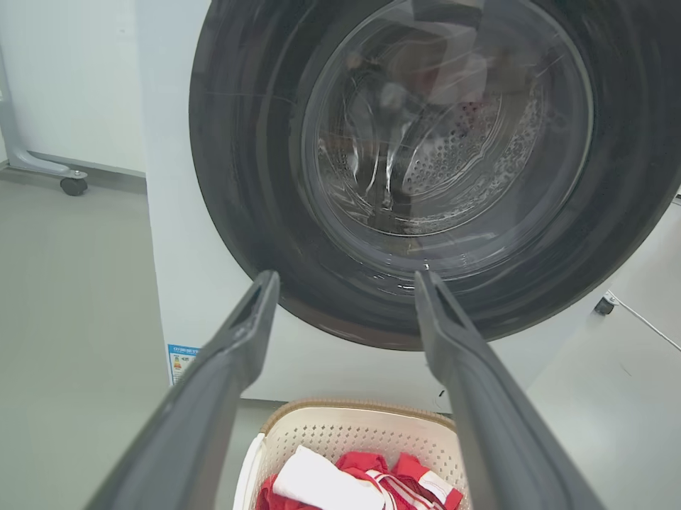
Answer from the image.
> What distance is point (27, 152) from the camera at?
39.4 in.
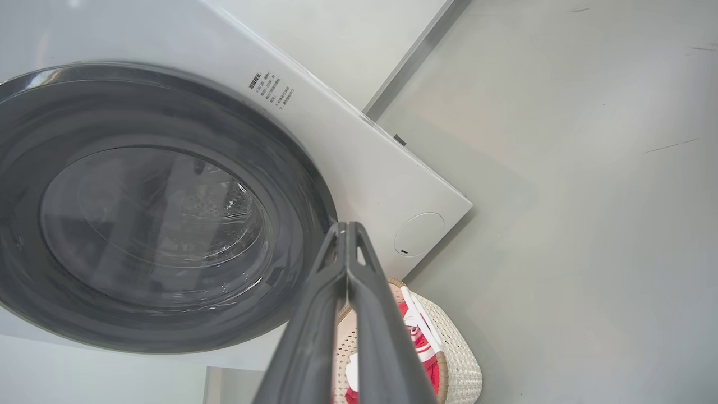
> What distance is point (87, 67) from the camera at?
10.4 in.
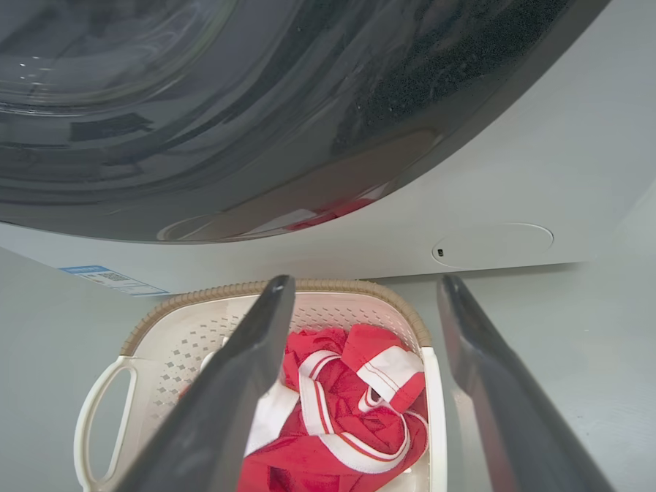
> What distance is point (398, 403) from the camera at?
10.3 in.
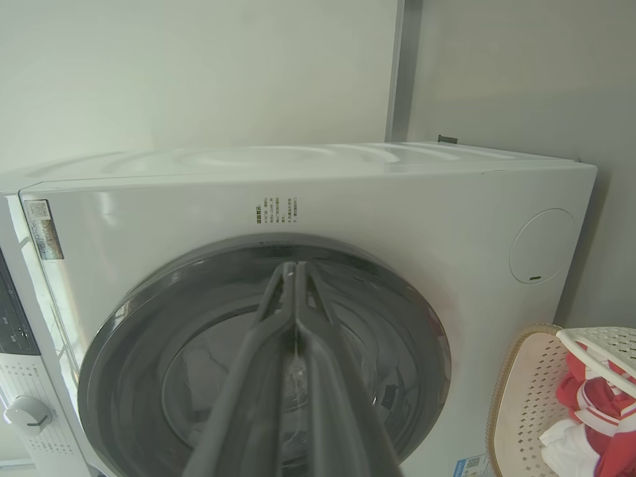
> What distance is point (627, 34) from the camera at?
16.9 in.
